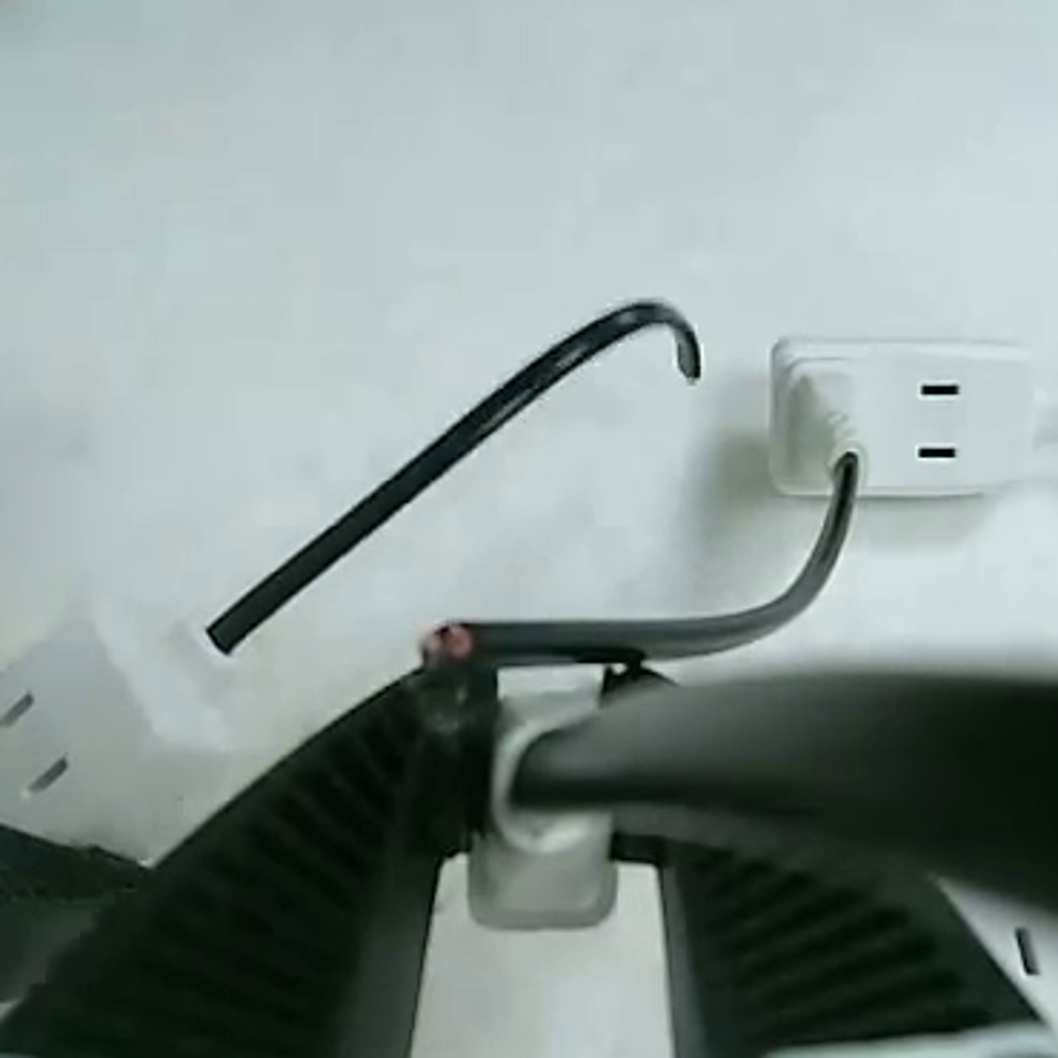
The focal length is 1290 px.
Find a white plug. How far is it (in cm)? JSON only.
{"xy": [942, 418], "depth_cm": 25.5}
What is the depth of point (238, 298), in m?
0.320
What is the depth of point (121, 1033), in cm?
8.3
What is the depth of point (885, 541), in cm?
26.4
